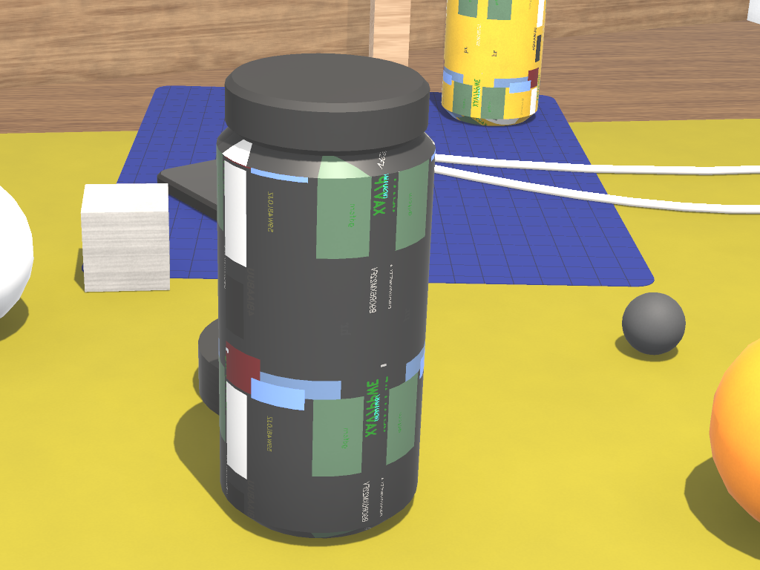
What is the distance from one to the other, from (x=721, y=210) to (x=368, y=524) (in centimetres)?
35.8

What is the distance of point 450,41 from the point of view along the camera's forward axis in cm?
84.2

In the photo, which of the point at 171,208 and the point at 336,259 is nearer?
the point at 336,259

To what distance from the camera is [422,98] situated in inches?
15.46

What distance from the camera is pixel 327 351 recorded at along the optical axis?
40.1 cm

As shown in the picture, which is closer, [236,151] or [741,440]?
[236,151]

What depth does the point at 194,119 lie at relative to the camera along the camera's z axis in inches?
33.05

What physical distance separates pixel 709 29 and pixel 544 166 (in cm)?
475.4

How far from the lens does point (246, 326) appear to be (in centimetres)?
40.7

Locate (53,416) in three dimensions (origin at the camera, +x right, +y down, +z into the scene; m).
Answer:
(-0.117, 0.047, 0.499)

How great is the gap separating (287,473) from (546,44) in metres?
4.686

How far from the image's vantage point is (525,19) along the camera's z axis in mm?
822

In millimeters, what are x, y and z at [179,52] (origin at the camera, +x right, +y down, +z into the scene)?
(-637, -739, 4410)

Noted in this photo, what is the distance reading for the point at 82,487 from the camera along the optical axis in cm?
45.6

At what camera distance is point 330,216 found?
1.263 feet

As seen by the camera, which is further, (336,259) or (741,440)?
(741,440)

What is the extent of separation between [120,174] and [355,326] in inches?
14.70
